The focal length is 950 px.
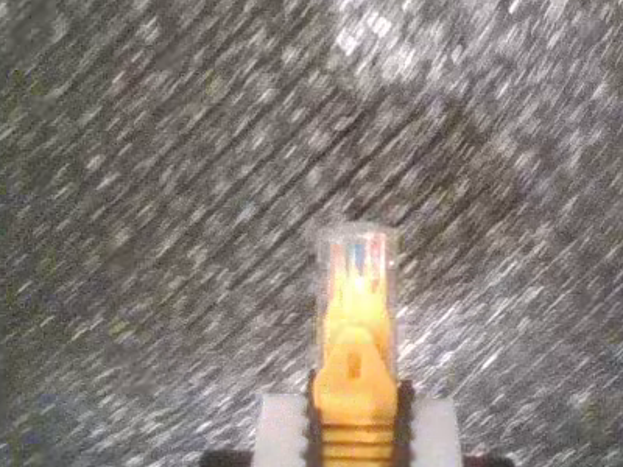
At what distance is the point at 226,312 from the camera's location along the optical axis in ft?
0.81

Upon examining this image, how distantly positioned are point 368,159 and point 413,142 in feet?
0.04

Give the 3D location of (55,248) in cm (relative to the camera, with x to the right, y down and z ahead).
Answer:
(-6.4, 0.4, 24.1)

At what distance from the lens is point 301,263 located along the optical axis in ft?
0.80

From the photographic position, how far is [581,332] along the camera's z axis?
249 millimetres

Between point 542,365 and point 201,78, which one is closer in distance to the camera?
point 201,78

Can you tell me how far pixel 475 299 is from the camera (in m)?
0.25

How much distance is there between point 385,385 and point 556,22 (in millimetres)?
129

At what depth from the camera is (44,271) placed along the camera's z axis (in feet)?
0.80

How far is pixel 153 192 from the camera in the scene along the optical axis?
0.24 m

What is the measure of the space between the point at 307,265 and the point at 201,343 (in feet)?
0.11

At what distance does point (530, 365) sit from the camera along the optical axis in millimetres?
251

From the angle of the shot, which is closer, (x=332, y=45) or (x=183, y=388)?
(x=332, y=45)

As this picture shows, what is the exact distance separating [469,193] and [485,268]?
0.02 meters

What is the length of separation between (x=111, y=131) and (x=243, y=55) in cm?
3.7

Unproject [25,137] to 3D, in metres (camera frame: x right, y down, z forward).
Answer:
(-0.069, -0.023, 0.234)

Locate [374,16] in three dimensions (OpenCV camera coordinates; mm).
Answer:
(15, -52, 227)

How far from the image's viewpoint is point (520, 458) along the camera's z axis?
0.843ft

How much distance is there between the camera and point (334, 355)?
0.446ft

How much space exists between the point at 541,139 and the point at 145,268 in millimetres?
105

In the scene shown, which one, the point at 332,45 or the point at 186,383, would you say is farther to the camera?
the point at 186,383
